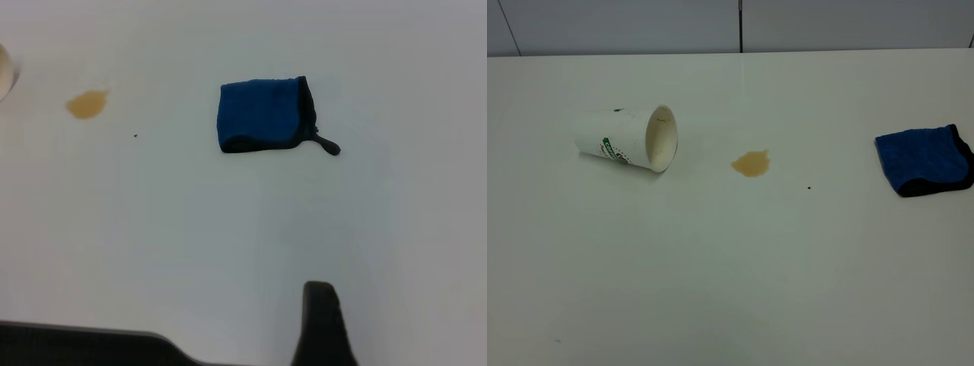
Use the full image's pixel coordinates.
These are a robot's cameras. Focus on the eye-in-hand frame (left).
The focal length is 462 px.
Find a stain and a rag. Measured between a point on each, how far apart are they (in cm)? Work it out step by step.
Stain: pixel (87, 104), depth ≈ 63.4 cm
Rag: pixel (262, 116), depth ≈ 59.1 cm
Gap across the image ≈ 23.8 cm
Depth gap = 63.4 - 59.1 = 4.3 cm
Total distance = sqrt(gap across the image^2 + depth gap^2) = sqrt(23.8^2 + 4.3^2) = 24.2 cm
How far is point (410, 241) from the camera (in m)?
0.508
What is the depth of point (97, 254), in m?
0.520
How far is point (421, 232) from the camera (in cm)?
51.3
